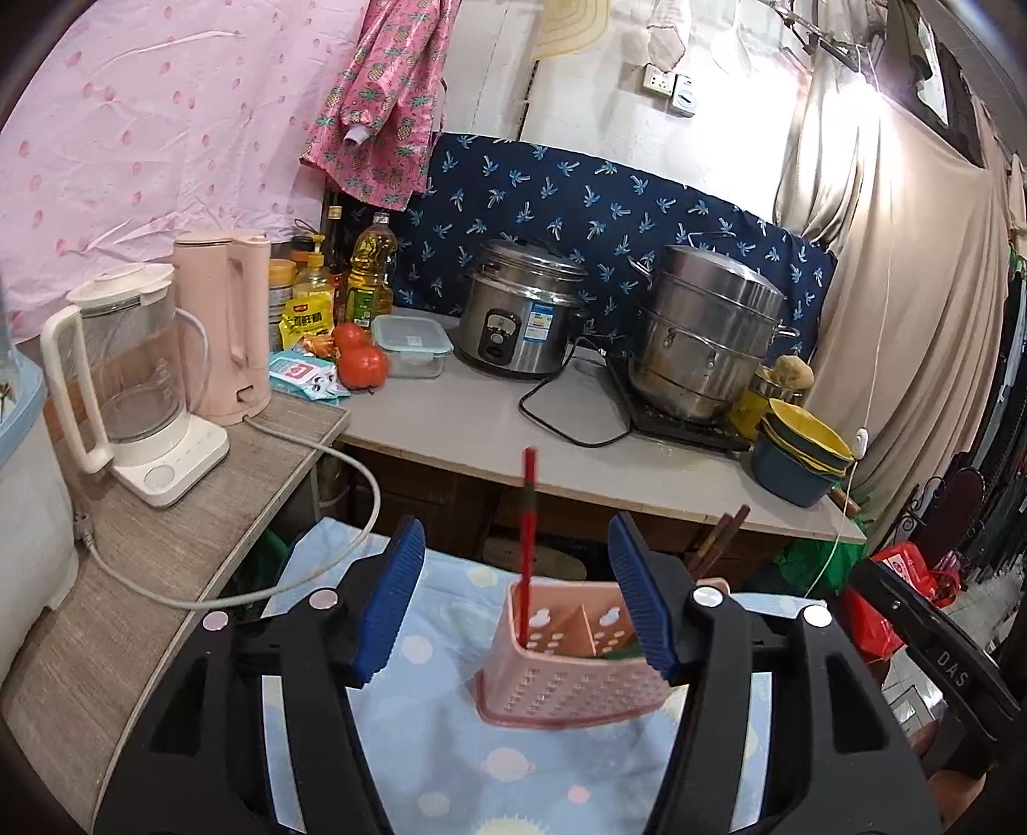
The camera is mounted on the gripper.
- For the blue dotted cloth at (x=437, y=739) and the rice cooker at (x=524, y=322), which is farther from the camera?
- That would be the rice cooker.
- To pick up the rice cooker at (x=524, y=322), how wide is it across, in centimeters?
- Around 22.9 cm across.
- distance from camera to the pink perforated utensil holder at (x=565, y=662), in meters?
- Roughly 0.205 m from the viewpoint.
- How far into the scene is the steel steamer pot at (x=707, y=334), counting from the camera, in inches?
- About 25.6 in from the camera.
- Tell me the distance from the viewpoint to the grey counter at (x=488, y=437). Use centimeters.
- About 61.3 cm.
